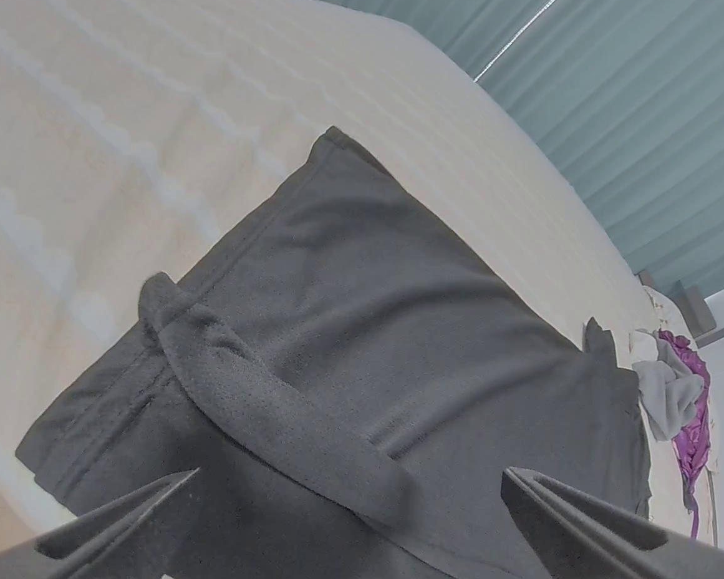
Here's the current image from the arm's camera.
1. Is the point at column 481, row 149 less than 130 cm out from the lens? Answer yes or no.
Yes
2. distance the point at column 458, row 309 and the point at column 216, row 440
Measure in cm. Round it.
The estimated distance from the point at column 216, row 440 to the point at column 458, row 309 is 19 cm.
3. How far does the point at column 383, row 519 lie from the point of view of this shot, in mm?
The z-distance from the camera to the point at column 383, row 519 is 135 mm.
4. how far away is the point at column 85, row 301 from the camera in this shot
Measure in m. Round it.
The point at column 85, row 301 has a depth from the camera of 0.11 m.
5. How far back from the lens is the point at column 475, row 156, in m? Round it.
From where the picture was taken, the point at column 475, row 156 is about 0.50 m away.
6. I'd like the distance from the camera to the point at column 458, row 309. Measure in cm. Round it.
Relative to the camera, the point at column 458, row 309 sits at a depth of 25 cm.
